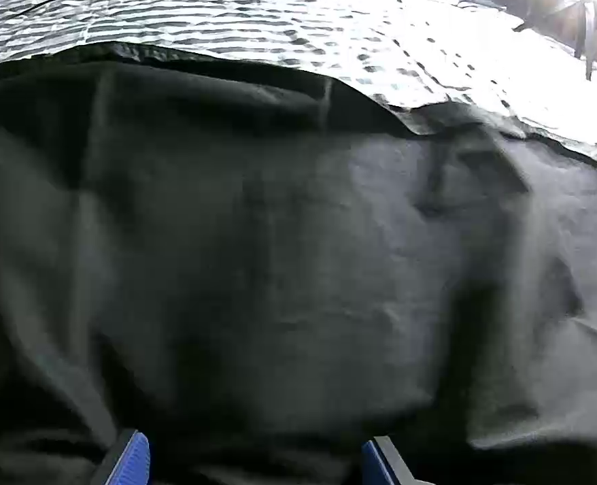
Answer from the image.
[INFO] depth margin pixel (x=389, y=343) over pixel (x=121, y=468): 47 millimeters.
[INFO] spatial distance pixel (x=121, y=468) to pixel (x=278, y=378): 51 millimeters.
[INFO] lens-to-pixel (x=399, y=379) distance: 122 millimeters.
[INFO] nearer the camera, pixel (x=128, y=465) or pixel (x=45, y=237): Pixel (x=128, y=465).
[INFO] point-to-point distance pixel (x=128, y=465)–pixel (x=399, y=379): 83 millimeters.
[INFO] d(pixel (x=492, y=449), pixel (x=389, y=343)): 50 millimeters.
